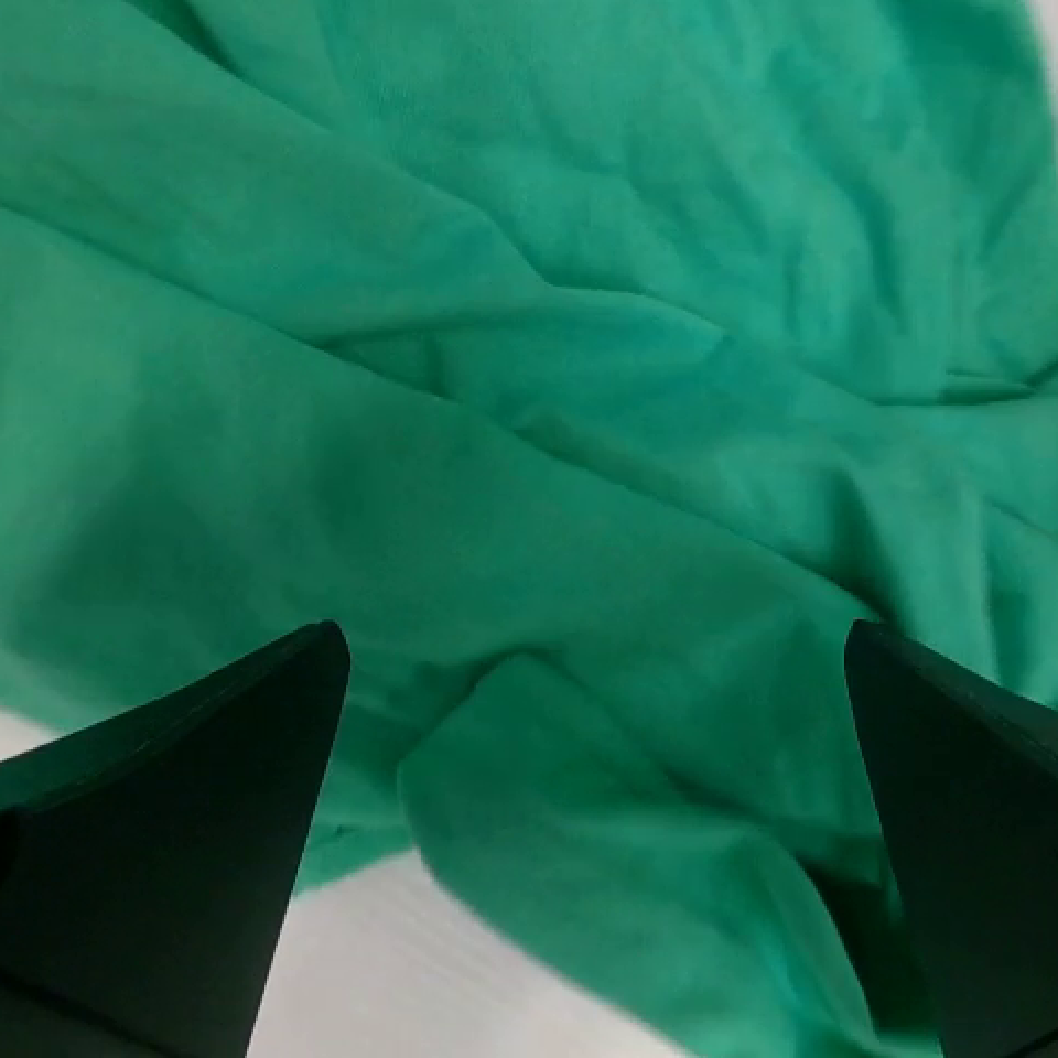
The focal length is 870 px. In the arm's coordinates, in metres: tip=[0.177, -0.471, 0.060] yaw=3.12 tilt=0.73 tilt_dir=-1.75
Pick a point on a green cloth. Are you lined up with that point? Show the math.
Green cloth: pixel (594, 351)
Going straight down, the gripper lands at: (585, 626)
Error right in the image ~ 0.002 m
Error up in the image ~ 0.050 m
Image right, in the arm's axes = (cos(yaw), sin(yaw)) = (cos(3.12), sin(3.12)) = (-1.000, 0.022)
Image up, in the arm's axes = (-sin(yaw), cos(yaw)) = (-0.022, -1.000)
Move = error right * image right + error up * image up = 0.002 * (-1.000, 0.022) + 0.050 * (-0.022, -1.000) = (-0.003, -0.050) m
Goal = tip + move = (0.177, -0.471) + (-0.003, -0.050) = (0.174, -0.521) m
Distance to move = sqrt((-0.003)**2 + (-0.050)**2) = 0.050 m
Lined up (within 0.02 m)? 0.050 >= 0.02, so no
